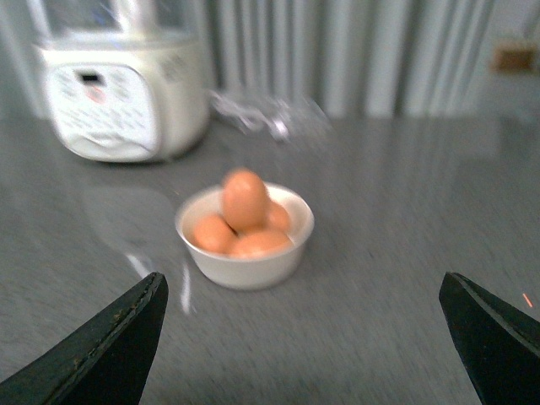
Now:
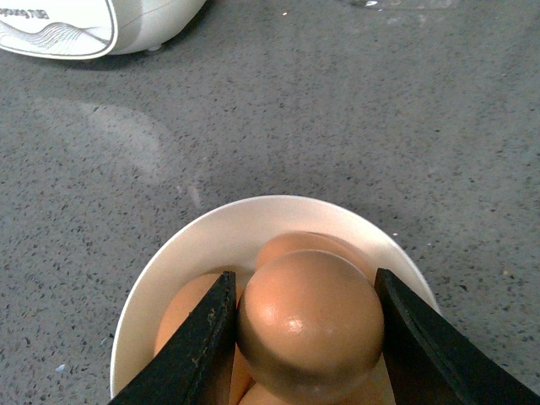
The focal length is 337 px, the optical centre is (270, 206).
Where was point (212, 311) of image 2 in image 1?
on the gripper
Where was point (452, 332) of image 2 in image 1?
on the gripper
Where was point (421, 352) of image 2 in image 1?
on the gripper
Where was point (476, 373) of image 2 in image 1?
on the gripper
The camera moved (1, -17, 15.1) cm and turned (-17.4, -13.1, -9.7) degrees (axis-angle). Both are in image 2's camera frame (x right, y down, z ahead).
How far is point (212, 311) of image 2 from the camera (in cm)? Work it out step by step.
Same point in image 1: it moves with the camera, so can't triangulate
Depth by eye ≈ 7.8 cm
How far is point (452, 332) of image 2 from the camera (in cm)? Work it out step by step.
Same point in image 1: it moves with the camera, so can't triangulate
Depth by eye ≈ 7.2 cm
